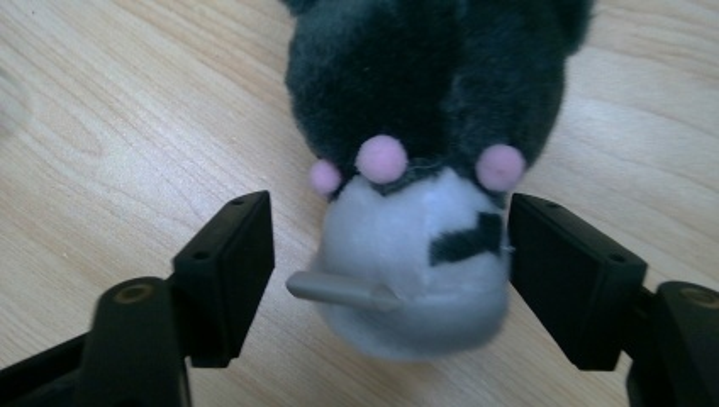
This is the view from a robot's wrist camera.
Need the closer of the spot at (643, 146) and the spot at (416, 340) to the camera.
The spot at (416, 340) is closer.
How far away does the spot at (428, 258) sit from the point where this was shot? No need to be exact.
Maybe 8 cm.
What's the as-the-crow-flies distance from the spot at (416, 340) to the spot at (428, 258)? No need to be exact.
Around 2 cm, point to point.
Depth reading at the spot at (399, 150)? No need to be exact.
That's 7 cm.
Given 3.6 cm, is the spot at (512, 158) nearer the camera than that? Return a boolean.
false
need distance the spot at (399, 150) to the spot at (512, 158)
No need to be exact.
3 cm
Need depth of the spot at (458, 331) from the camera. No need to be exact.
The spot at (458, 331) sits about 8 cm away.
